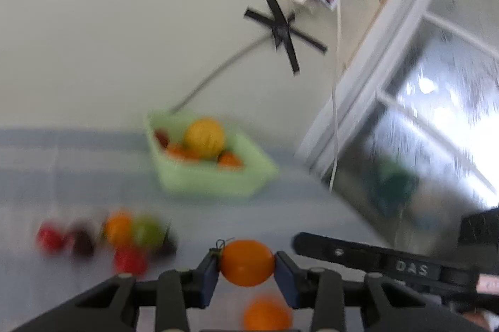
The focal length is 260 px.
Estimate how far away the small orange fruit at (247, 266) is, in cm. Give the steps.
Physical size ≈ 2.6 cm
Edge pixels: (247, 239), (247, 287)
Size in pixels = 287 − 239 = 48 px
Distance = focal length × physical size ÷ size in pixels = 260 × 2.6 ÷ 48 = 14.1 cm
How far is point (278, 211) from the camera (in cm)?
38.3
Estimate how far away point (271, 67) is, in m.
0.48
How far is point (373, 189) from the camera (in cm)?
62.8
